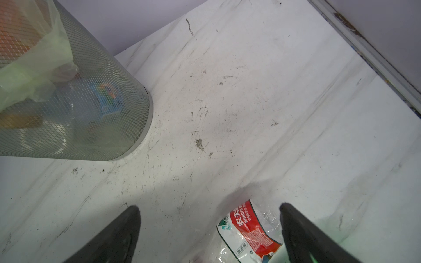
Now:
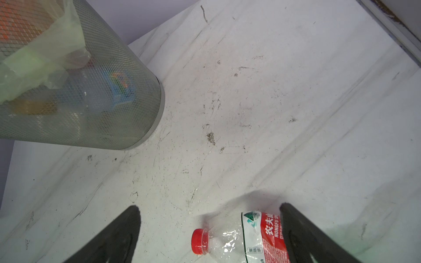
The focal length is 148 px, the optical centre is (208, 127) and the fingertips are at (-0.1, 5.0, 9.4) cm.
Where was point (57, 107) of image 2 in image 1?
[42, 120]
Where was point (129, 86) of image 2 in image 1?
[116, 97]
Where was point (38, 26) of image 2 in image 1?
[25, 42]
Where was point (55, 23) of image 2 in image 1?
[42, 39]
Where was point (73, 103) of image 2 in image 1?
[59, 116]
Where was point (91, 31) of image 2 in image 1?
[78, 45]
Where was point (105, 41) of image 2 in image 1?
[92, 54]
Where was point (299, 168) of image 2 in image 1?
[282, 168]
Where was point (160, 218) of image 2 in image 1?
[151, 227]
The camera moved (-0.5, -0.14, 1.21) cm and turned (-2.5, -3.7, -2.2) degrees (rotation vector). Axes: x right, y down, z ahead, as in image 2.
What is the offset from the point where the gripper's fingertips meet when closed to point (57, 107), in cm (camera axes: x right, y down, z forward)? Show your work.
In image 1: (42, 120)
Lens distortion: small
With the camera's turn undone = (42, 120) rotated by (2.5, 3.7, 2.2) degrees = (62, 108)
Shift in x = 62 - 57 = 5 px, too small to triangulate
Depth ≈ 19.0 cm
Right of the camera ≈ -19.4 cm
Down from the camera ≈ -2.4 cm
From the fingertips = (right, down, depth) - fingertips = (-19.4, -2.4, 19.0) - (-0.1, 5.0, 9.4) = (-19.3, -7.4, 9.6) cm
Between the fingers? no
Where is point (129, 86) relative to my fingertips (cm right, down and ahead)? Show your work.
In image 1: (116, 97)
Lens distortion: small
With the camera's turn undone = (116, 97) rotated by (2.5, 3.7, 2.2) degrees = (129, 88)
Shift in y = 88 - 86 = 2 px, too small to triangulate
Depth ≈ 26.8 cm
Right of the camera ≈ -14.3 cm
Down from the camera ≈ -6.9 cm
From the fingertips = (right, down, depth) - fingertips = (-14.3, -6.9, 26.8) - (-0.1, 5.0, 9.4) = (-14.2, -11.9, 17.4) cm
Between the fingers? no
